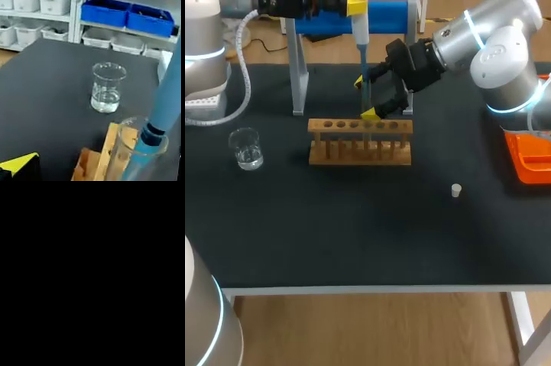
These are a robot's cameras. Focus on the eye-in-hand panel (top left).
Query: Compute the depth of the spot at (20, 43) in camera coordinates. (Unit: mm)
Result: Estimated at 2131 mm.
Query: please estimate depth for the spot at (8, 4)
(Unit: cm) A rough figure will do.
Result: 195 cm.
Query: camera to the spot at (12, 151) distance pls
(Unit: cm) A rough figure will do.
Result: Estimated at 29 cm.
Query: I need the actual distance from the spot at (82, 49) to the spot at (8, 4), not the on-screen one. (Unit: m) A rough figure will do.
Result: About 1.81 m.
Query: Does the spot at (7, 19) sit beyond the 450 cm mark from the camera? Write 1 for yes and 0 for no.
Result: 0
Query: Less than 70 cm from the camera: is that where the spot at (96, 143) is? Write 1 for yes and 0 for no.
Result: 1
